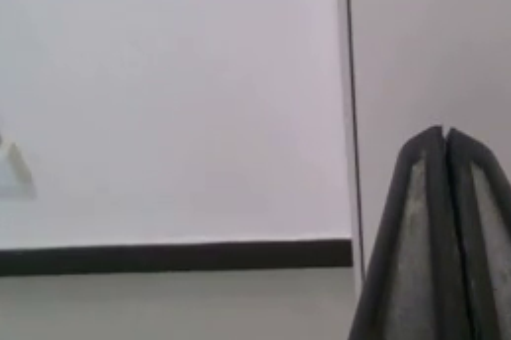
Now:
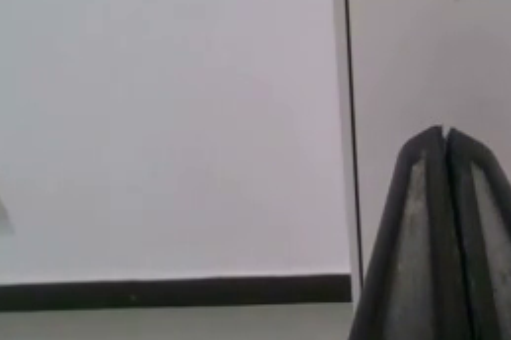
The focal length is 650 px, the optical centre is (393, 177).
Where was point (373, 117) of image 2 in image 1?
[369, 64]
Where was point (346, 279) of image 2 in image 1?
[348, 244]
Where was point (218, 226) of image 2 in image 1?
[227, 191]
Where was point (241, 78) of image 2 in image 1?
[250, 48]
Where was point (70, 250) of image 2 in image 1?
[90, 214]
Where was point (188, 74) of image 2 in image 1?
[202, 44]
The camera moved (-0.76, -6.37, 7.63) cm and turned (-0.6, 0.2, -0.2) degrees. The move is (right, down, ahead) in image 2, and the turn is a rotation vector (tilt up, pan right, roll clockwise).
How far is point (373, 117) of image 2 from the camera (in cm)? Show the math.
Same point in image 1: (369, 64)
Lens distortion: small
Corrected for the turn = (369, 64) rotated by (0.6, -0.2, 0.2) degrees = (367, 57)
Parallax in y = 57 − 117 = -60 px
Pixels from centre = 57 − 177 = -120 px
Depth = (focal length × move down − pixels from centre × move ahead) / parallax = (650 × (-6.37) − (-120) × 7.63) / (-60) = (-4140.5 − (-915.6)) / (-60) = -3224.9 / (-60) = 53.7 cm
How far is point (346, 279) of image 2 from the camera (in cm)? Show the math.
Same point in image 1: (348, 244)
Lens distortion: small
Corrected for the turn = (348, 244) rotated by (0.6, -0.2, 0.2) degrees = (346, 237)
Parallax in y = 237 − 279 = -42 px
Pixels from centre = 237 − 177 = 60 px
Depth = (focal length × move down − pixels from centre × move ahead) / parallax = (650 × (-6.37) − 60 × 7.63) / (-42) = (-4140.5 − 457.8) / (-42) = -4598.3 / (-42) = 109.5 cm
